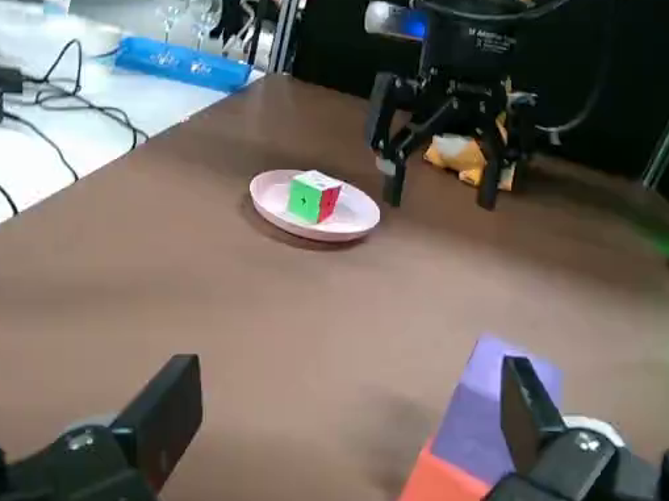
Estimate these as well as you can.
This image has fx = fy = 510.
[INFO] required lateral move for the purple block seen at (468, 441): right
[INFO] forward distance from the fingertips along the approach axis to the purple block seen at (468, 441) (mm): 143
[INFO] the orange block seen at (437, 483) axial distance ahead of gripper (mm): 149
[INFO] the orange block seen at (437, 483) left-right relation to gripper: right
[INFO] required vertical TCP shift to the orange block seen at (437, 483), wrist frame (mm): 151 down
